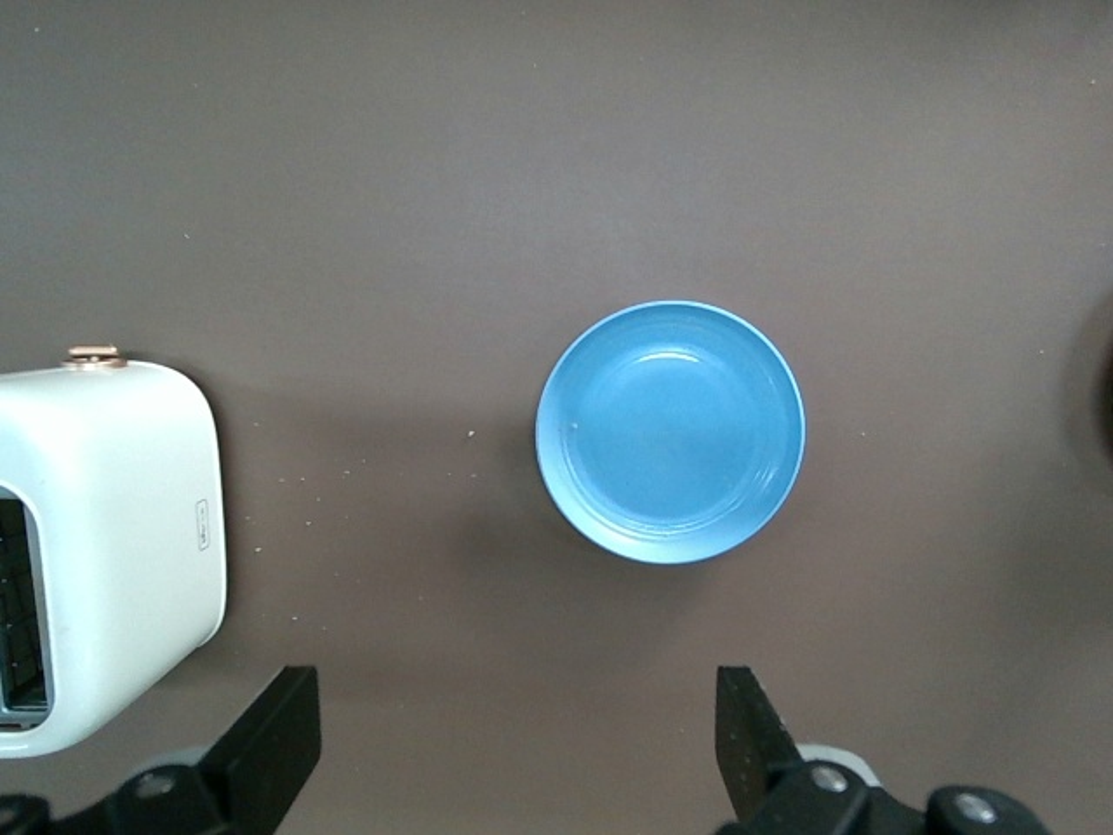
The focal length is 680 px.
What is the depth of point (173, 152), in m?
0.492
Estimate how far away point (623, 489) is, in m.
0.522
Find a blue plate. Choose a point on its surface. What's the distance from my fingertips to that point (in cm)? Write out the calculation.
Where the fingertips would meet: at (519, 679), depth ≈ 16.4 cm
Blue plate: at (670, 430), depth ≈ 51.5 cm
Ahead = object depth - fingertip depth = 51.5 - 16.4 = 35.1 cm
Right of the fingertips ≈ 9.3 cm
Down from the fingertips ≈ -5.8 cm
Distance = sqrt(ahead^2 + right^2 + down^2) = sqrt(35.1^2 + 9.3^2 + (-5.8)^2) = 36.8 cm
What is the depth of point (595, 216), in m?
0.497
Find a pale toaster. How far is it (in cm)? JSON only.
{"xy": [105, 522], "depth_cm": 39.0}
